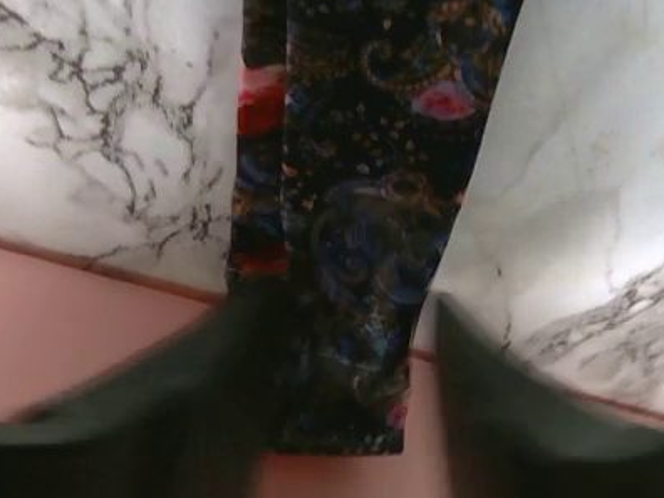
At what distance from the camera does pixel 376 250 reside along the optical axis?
0.382 ft

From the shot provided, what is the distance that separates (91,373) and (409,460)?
79mm

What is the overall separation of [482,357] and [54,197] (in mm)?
103

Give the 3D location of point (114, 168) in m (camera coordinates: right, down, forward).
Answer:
(-0.045, -0.017, 0.139)

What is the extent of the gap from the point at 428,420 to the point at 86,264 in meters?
0.097

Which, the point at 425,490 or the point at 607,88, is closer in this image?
the point at 607,88

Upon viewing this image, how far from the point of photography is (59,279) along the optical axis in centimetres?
16.2

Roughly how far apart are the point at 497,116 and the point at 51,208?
0.102 meters

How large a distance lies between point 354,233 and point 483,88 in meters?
0.034

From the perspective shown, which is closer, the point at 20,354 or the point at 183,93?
the point at 183,93

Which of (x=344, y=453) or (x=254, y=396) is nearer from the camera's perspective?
(x=254, y=396)

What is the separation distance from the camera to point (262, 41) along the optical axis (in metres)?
0.099

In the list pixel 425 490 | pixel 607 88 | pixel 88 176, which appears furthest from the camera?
pixel 425 490

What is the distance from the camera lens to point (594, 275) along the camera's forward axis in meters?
0.153

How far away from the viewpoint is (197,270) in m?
0.168

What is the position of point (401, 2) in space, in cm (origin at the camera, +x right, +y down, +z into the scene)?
(0.9, -3.3, 8.5)

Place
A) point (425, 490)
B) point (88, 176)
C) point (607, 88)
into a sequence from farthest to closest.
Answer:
point (425, 490) → point (88, 176) → point (607, 88)

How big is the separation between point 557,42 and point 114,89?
3.06 inches

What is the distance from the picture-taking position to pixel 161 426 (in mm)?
73

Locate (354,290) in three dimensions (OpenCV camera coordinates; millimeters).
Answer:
(4, 8, 124)

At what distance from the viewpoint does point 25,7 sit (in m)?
0.107

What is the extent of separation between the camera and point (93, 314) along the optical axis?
159mm

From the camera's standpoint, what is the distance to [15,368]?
145 millimetres
